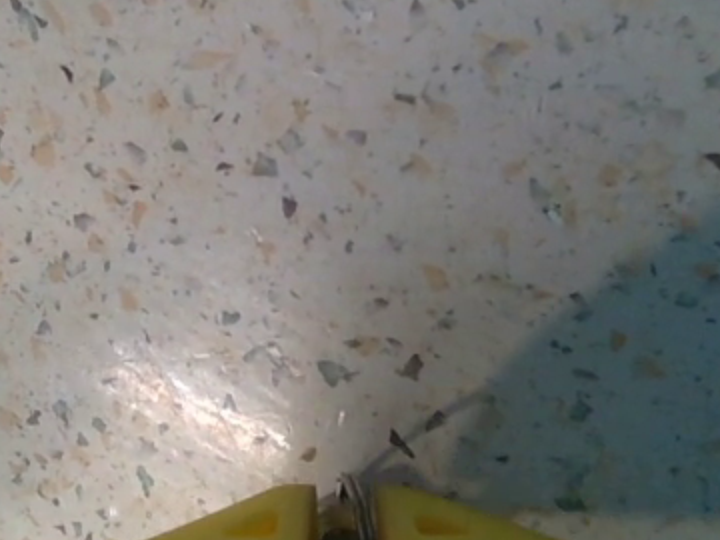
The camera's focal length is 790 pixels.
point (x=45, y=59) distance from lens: 4 inches
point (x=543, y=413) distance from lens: 4 inches
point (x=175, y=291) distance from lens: 4 inches
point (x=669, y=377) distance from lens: 3 inches
